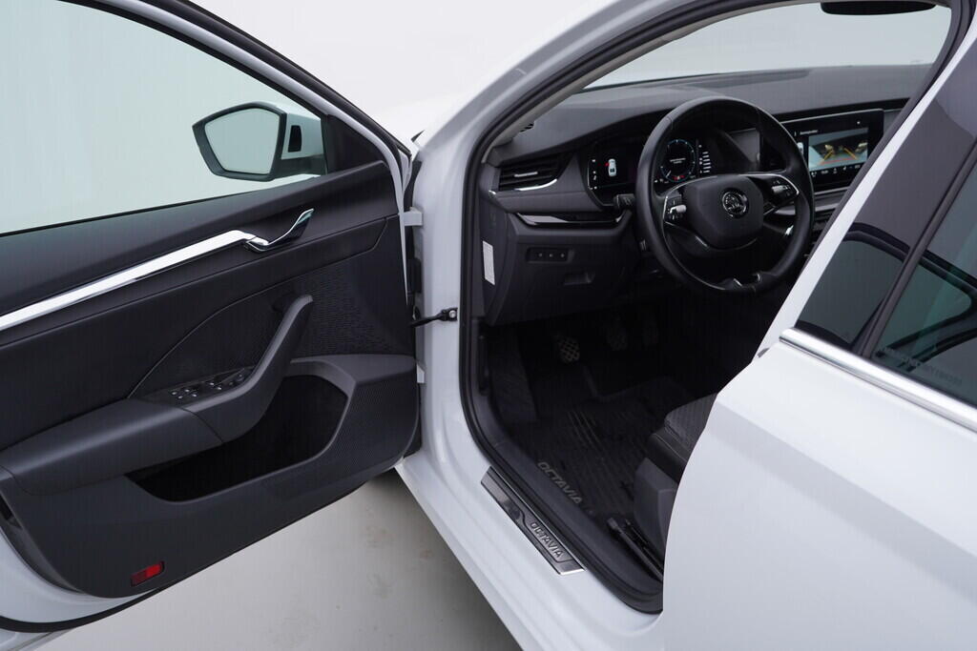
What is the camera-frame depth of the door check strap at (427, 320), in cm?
206.6
